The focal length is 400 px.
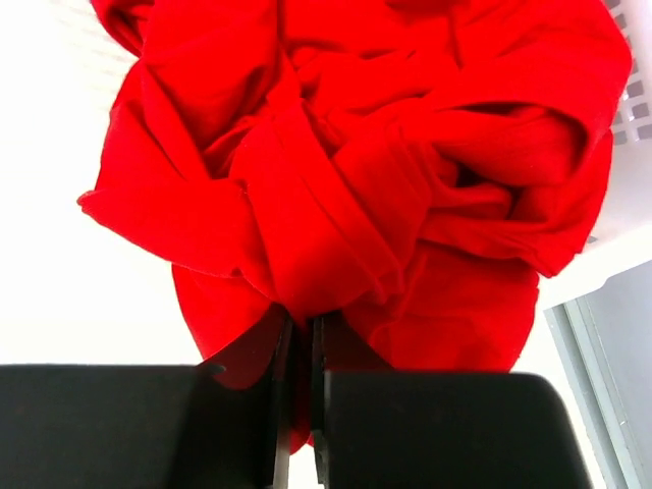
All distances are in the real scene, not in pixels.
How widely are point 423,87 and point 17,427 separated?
15.2 centimetres

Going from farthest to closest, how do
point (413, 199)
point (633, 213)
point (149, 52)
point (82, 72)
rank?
1. point (82, 72)
2. point (633, 213)
3. point (149, 52)
4. point (413, 199)

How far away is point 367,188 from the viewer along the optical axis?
0.390 ft

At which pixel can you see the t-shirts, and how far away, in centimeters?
(336, 183), 11.7 centimeters

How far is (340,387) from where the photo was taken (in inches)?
1.39

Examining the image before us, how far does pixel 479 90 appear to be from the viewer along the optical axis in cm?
13.0

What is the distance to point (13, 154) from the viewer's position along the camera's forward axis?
0.936 ft

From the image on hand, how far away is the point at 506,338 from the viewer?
5.56 inches

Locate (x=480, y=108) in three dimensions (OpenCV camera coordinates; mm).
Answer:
(51, -47, 131)

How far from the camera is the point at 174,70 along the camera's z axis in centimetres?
14.1

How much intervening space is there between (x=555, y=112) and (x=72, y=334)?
34.1cm

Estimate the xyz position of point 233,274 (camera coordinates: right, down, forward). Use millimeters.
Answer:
(-28, 7, 120)

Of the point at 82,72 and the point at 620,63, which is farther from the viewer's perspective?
the point at 82,72

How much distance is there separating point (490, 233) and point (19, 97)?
0.33 m

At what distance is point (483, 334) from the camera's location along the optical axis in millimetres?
138

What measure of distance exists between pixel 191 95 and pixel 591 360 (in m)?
0.35

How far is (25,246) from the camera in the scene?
0.968 ft

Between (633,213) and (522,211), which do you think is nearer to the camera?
(522,211)
